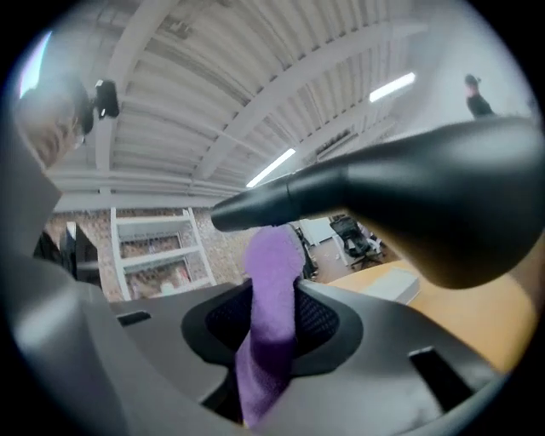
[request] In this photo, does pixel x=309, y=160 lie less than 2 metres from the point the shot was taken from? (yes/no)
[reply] no
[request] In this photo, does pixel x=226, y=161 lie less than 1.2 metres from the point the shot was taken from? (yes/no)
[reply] no
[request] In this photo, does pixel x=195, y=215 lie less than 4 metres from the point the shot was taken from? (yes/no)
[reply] yes
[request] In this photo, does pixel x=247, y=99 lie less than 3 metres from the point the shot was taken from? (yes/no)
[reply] yes
